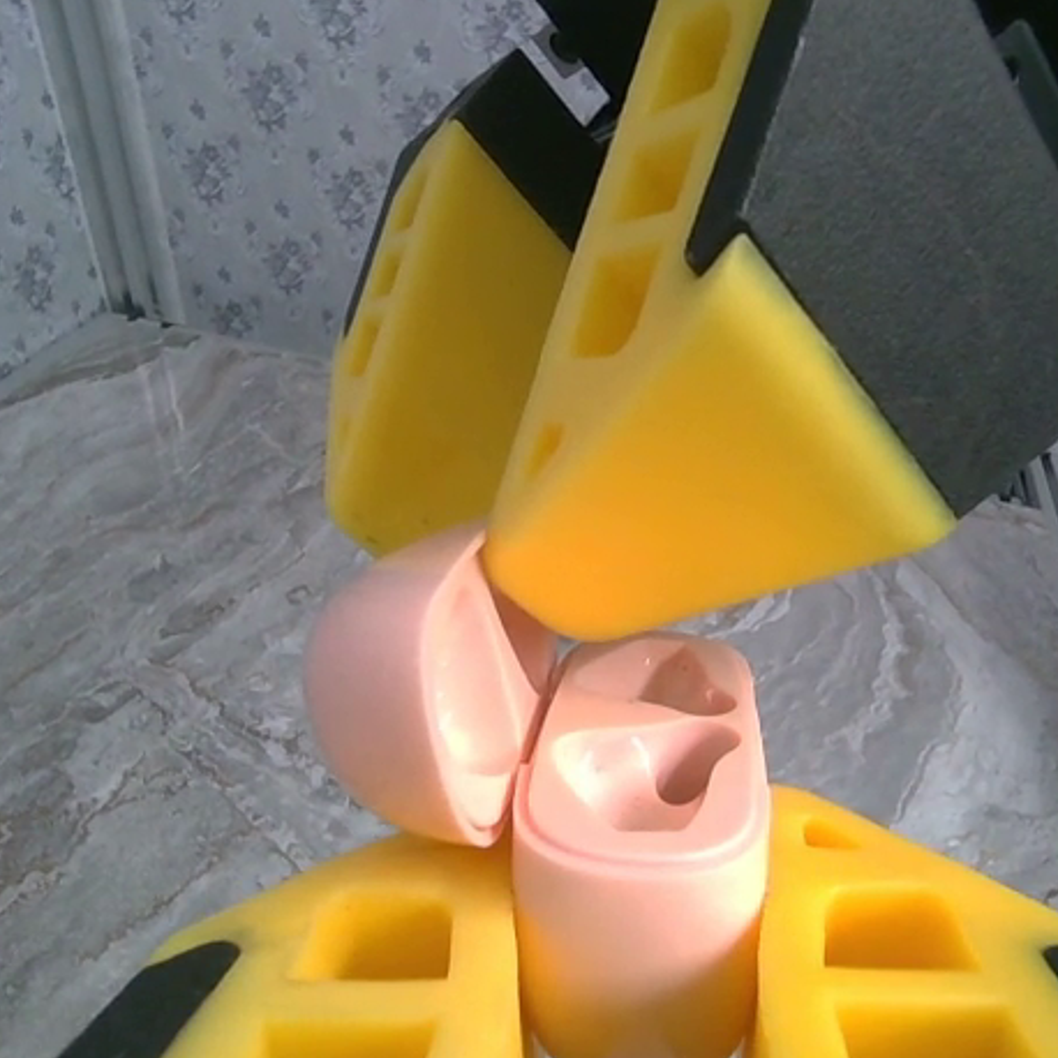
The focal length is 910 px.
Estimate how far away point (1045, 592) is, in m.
0.561
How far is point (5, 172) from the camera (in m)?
0.619
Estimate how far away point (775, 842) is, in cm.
7.6
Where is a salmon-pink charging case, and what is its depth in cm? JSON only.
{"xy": [423, 666], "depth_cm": 6.4}
